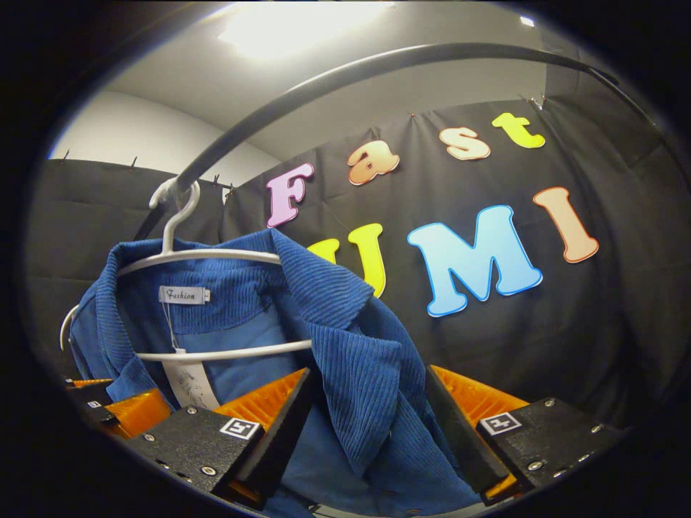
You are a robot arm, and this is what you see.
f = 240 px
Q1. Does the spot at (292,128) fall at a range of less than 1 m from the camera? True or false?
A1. False

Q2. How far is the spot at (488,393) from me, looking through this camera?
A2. Roughly 0.086 m

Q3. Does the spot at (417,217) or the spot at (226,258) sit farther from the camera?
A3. The spot at (417,217)

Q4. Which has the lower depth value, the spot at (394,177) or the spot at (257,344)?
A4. The spot at (257,344)

